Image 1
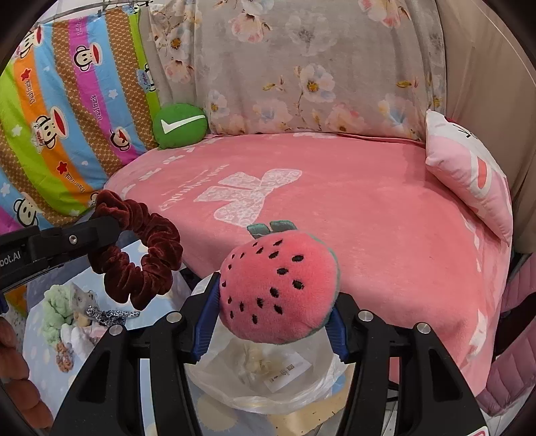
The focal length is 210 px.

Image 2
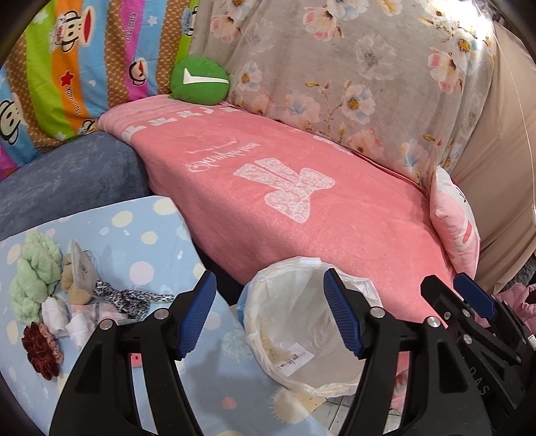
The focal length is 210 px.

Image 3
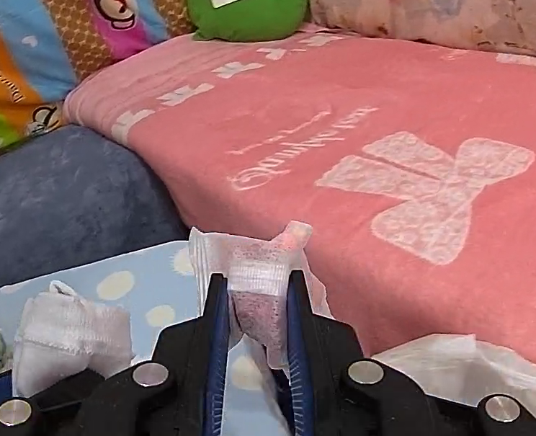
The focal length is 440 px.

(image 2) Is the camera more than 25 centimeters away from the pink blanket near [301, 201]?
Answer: Yes
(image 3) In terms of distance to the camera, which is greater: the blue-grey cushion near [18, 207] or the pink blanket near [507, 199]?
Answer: It's the blue-grey cushion.
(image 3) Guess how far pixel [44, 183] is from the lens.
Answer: Close to 81.6 centimeters.
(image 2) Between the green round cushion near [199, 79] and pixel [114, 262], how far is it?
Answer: Best guess: 104.0 centimeters.
